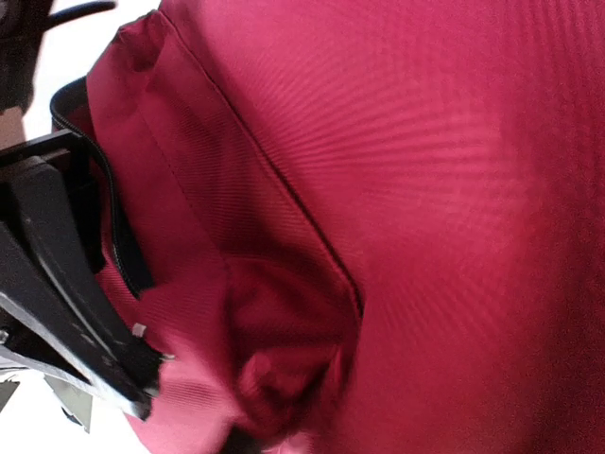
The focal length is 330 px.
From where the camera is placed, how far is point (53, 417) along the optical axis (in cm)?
60.7

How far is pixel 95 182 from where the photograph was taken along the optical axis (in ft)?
0.431

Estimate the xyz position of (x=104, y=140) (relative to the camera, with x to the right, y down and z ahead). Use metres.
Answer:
(-0.083, -0.038, 0.121)

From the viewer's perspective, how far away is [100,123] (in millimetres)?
120

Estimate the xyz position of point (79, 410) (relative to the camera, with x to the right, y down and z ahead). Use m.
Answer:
(-0.603, 0.509, 0.673)

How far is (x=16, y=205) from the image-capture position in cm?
7.5

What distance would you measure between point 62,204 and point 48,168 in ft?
0.054

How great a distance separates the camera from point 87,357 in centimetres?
6.6

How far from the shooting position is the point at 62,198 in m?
0.086

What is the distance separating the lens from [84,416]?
26.29 inches

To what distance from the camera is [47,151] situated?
0.349ft

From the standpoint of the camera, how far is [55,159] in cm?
10.7

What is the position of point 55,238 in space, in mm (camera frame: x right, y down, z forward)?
(-70, 3, 77)
